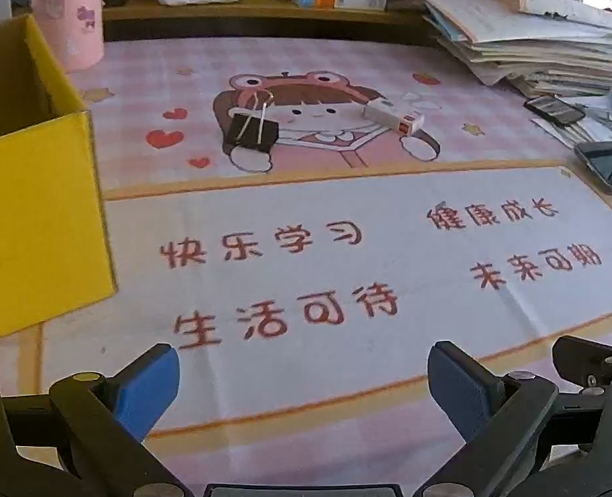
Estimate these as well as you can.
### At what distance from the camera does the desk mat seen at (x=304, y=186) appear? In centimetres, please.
37.9 cm.

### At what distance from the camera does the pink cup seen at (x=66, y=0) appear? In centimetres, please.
44.6 cm.

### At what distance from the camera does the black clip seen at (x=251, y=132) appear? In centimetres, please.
41.1 cm.

